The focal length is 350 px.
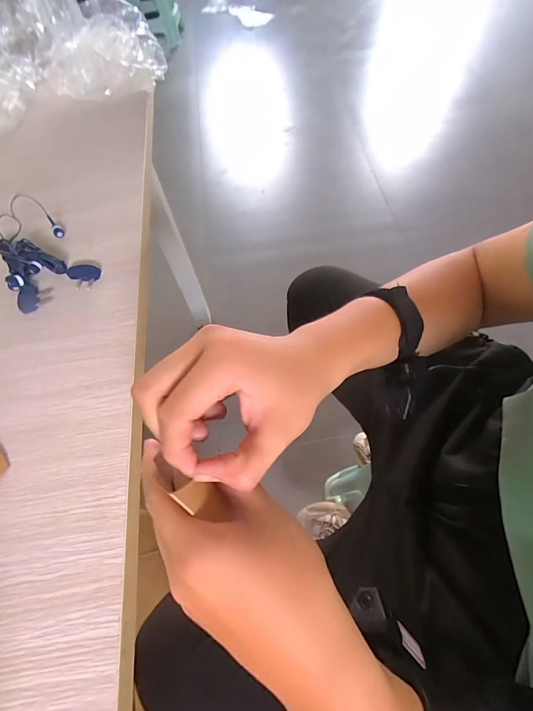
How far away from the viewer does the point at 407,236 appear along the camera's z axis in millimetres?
1390

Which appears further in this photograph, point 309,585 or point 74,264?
point 74,264

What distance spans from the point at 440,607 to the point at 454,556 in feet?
0.167

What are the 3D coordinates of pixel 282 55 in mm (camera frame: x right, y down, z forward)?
(67, -1219, 1398)

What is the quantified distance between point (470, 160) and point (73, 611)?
5.353 ft

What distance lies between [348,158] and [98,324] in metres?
1.425

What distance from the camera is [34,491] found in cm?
28.3

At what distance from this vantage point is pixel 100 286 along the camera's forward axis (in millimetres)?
379

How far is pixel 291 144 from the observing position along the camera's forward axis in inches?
56.32

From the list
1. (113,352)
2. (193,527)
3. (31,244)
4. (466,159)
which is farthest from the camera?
(466,159)

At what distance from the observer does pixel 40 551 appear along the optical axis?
0.863ft

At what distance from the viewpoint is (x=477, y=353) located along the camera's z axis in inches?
18.99

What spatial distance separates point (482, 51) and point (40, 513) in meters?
1.958

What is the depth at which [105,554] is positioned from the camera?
258 millimetres

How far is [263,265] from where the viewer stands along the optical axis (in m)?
1.465

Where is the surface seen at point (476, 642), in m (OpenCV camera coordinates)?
(0.200, 0.272, 0.327)

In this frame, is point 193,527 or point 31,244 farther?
point 31,244

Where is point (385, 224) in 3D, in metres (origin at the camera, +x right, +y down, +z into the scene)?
(0.474, -0.521, 1.361)

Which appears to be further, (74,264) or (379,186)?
(379,186)

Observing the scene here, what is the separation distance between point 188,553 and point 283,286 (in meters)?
1.393

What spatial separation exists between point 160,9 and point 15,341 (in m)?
2.154

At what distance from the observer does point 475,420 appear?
1.394ft

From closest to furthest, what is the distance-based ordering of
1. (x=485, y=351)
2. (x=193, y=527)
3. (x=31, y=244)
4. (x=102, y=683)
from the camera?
(x=193, y=527)
(x=102, y=683)
(x=31, y=244)
(x=485, y=351)
